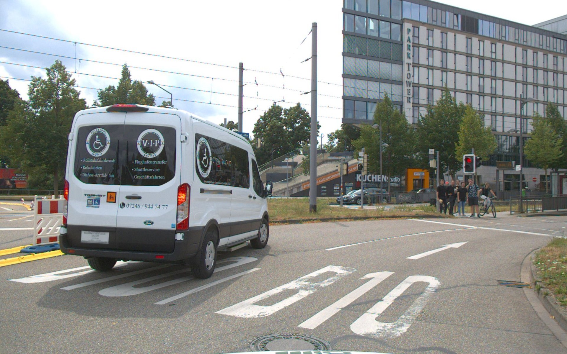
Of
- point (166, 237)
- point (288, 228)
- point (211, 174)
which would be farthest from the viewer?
point (288, 228)

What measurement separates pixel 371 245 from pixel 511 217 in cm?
1478

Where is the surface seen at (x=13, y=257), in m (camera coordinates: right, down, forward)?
(-5.33, 1.55, 9.26)

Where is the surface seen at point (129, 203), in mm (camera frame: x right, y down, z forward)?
(-2126, 372, 6396)

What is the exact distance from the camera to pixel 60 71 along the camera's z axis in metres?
49.2

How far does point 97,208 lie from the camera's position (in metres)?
6.52

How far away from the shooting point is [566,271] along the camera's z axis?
7.94 m

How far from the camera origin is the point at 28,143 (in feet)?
148

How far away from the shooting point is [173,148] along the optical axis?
6.48m

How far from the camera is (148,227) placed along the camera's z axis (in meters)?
6.37

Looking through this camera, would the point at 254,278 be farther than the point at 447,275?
No

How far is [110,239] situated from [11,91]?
7460cm

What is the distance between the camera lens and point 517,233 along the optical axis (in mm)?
16767

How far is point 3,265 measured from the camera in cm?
866

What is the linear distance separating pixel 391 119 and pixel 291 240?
1609 inches

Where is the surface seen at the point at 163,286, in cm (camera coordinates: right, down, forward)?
(-170, 146, 652)

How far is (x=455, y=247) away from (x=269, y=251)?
16.8 feet

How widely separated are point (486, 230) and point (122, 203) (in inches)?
580

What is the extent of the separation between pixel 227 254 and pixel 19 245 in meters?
5.53

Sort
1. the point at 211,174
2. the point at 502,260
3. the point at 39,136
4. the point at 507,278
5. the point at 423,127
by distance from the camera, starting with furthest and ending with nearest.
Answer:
the point at 423,127
the point at 39,136
the point at 502,260
the point at 507,278
the point at 211,174

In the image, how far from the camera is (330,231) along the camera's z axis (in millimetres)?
15444

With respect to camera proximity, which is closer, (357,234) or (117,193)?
(117,193)

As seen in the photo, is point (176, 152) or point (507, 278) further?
point (507, 278)
